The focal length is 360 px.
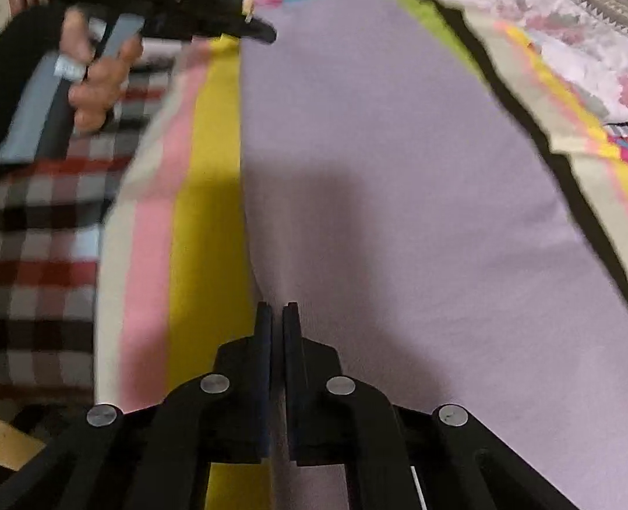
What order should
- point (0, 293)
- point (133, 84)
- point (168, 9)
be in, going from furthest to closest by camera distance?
point (133, 84), point (0, 293), point (168, 9)

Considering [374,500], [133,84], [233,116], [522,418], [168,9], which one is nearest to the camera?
[374,500]

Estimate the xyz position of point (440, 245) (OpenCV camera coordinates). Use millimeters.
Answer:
(65, -4, 176)

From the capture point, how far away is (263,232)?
166 millimetres

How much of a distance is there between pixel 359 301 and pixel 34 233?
404 millimetres

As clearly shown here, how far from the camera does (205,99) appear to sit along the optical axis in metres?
0.259

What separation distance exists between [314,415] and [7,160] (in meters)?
0.203

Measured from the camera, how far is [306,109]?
0.717 ft

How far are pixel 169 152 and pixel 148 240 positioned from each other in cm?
8.5

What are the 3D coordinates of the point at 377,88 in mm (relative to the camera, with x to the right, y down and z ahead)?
(47, -117, 233)

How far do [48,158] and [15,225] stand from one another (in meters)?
0.285

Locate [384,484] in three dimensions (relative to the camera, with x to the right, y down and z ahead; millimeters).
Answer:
(14, 41, 55)

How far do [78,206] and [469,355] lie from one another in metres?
0.438

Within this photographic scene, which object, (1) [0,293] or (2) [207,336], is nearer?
(2) [207,336]

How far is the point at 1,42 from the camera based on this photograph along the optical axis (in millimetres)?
124

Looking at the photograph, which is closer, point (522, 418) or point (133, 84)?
point (522, 418)

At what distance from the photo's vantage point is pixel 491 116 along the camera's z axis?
0.748ft

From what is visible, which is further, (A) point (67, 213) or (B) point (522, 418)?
(A) point (67, 213)

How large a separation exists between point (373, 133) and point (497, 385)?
15.9 centimetres

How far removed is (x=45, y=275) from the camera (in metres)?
0.323

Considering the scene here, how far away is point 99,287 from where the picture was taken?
0.157 m

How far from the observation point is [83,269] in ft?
1.115

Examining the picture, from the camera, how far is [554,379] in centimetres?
14.5
